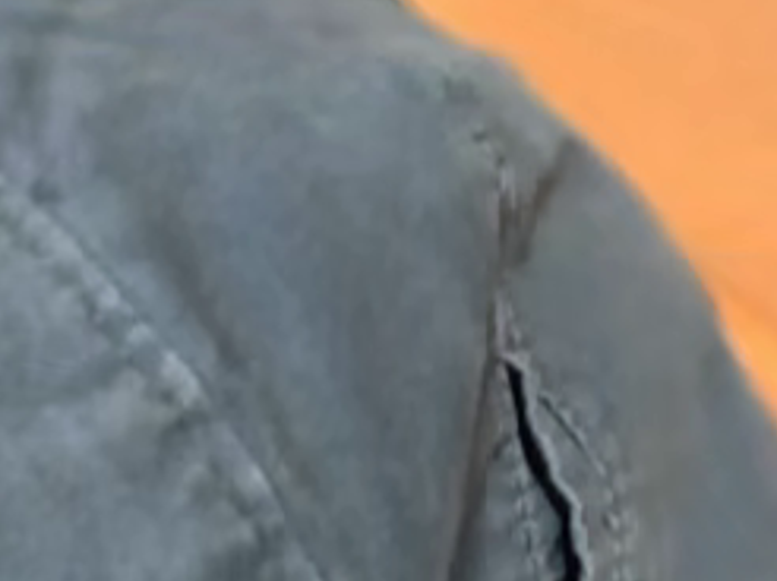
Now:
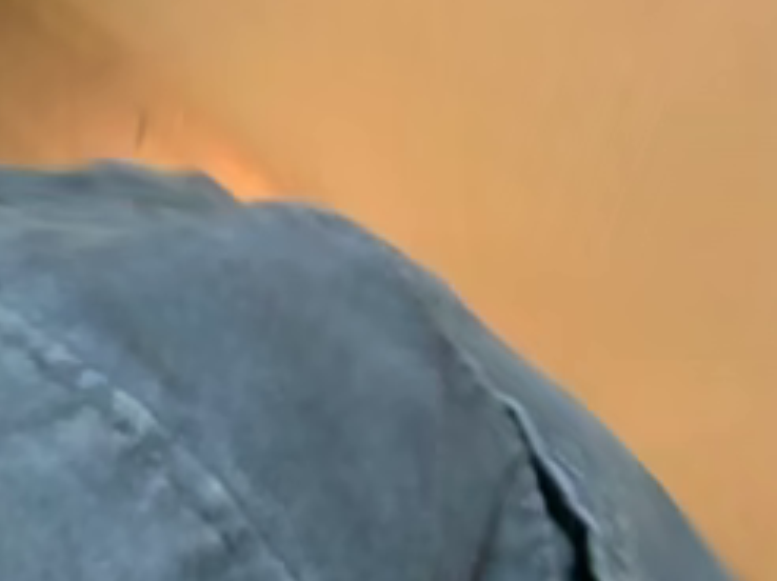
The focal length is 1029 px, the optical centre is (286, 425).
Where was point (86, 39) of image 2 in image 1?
out of view
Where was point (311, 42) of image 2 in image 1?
out of view
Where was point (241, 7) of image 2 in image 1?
out of view
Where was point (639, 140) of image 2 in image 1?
out of view
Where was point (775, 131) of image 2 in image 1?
out of view
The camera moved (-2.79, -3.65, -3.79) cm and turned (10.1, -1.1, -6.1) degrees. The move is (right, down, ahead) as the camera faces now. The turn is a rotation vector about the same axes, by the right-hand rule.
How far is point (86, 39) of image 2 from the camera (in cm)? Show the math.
Match in image 1: out of view, so can't triangulate
Depth ≈ 48.6 cm
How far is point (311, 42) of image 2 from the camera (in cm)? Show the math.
Match in image 1: out of view, so can't triangulate
Depth ≈ 39.9 cm
